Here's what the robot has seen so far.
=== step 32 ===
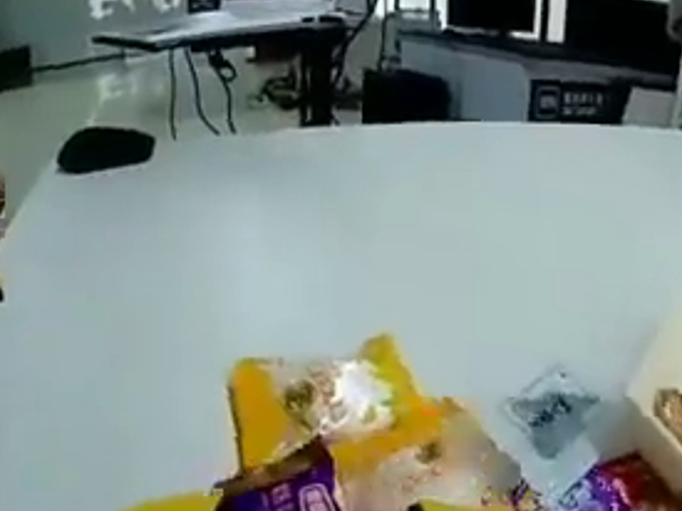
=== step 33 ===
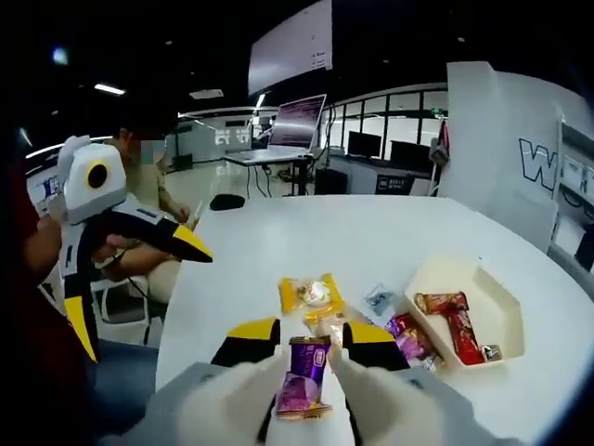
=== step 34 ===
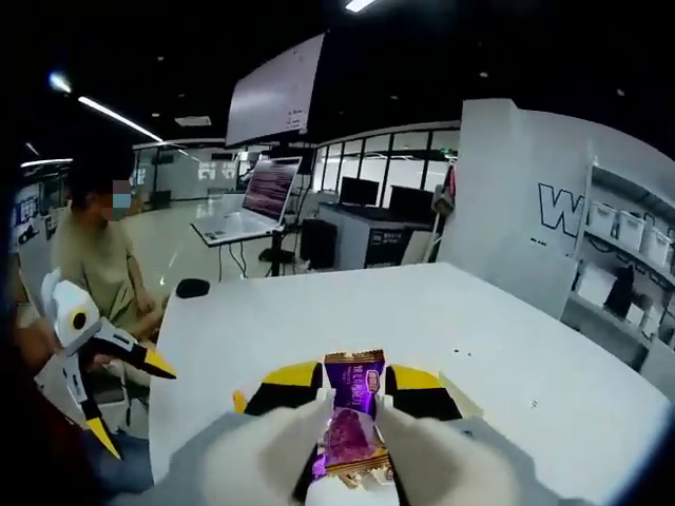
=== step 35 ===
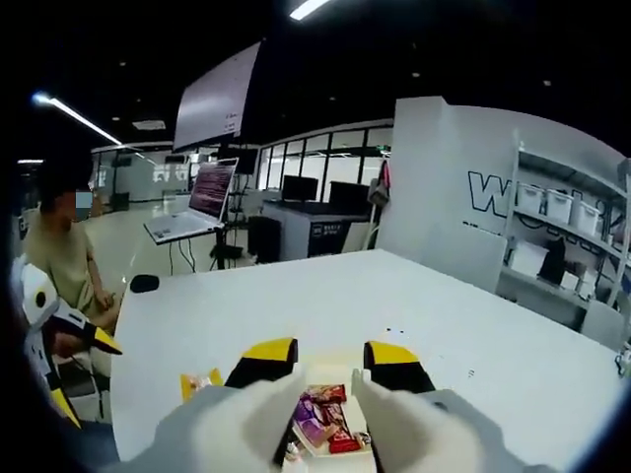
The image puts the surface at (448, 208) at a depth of 2.17 meters.
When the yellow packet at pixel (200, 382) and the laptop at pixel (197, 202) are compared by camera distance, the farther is the laptop.
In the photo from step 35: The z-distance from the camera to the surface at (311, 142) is 4.49 meters.
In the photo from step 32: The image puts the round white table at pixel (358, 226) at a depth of 0.36 meters.
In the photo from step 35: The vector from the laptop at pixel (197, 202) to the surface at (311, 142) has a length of 4.38 meters.
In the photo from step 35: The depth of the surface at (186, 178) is 4.43 meters.
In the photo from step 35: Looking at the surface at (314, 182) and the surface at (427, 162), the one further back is the surface at (314, 182).
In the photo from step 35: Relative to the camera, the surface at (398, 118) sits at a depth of 2.30 meters.
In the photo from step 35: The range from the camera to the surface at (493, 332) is 0.43 meters.
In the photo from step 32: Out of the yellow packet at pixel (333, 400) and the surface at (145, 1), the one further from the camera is the surface at (145, 1).
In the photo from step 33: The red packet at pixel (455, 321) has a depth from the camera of 0.17 meters.
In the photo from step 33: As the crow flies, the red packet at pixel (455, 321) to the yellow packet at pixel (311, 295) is 0.18 meters.
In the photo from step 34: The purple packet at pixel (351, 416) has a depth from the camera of 0.10 meters.
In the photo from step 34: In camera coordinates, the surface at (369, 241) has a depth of 2.27 meters.
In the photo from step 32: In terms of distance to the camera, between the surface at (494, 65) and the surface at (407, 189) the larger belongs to the surface at (494, 65).
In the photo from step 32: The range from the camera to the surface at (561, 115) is 2.05 meters.
